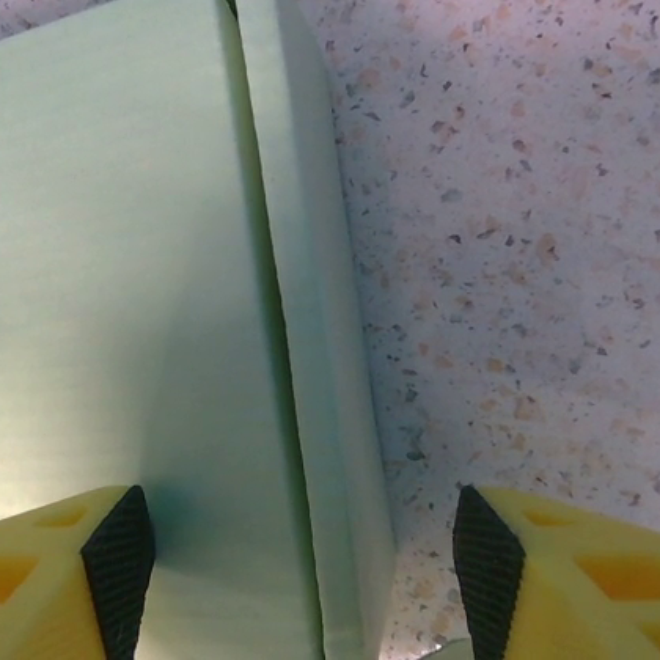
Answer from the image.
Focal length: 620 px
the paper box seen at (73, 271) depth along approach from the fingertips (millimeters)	17
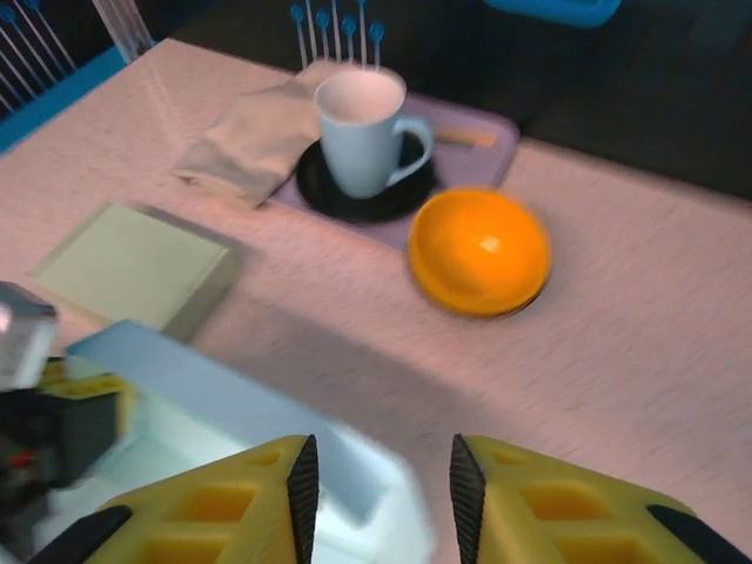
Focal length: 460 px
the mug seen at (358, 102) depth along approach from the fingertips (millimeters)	407
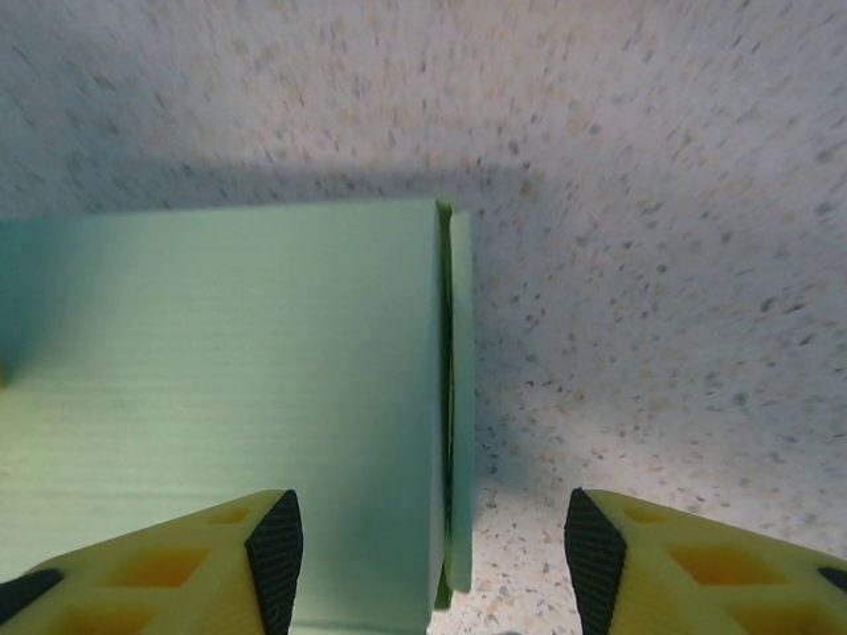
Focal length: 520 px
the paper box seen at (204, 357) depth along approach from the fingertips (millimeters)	51
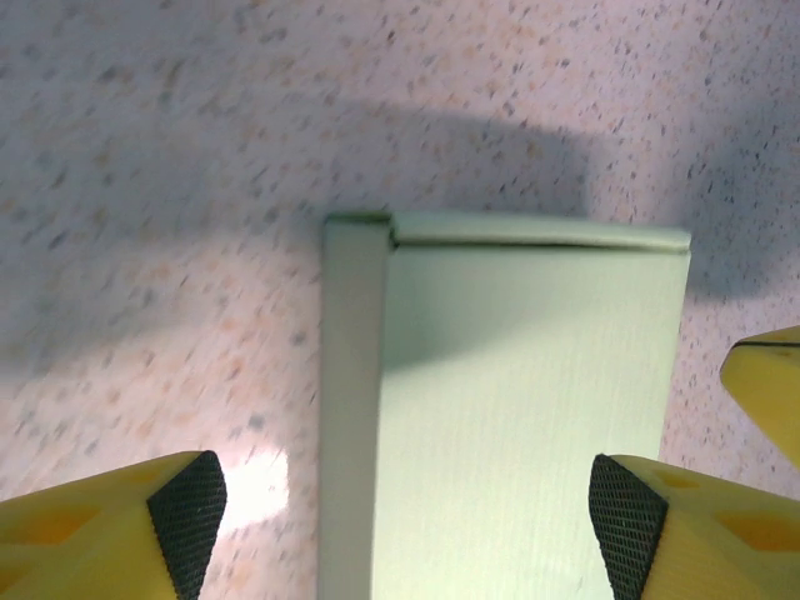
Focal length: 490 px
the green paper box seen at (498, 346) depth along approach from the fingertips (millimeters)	35
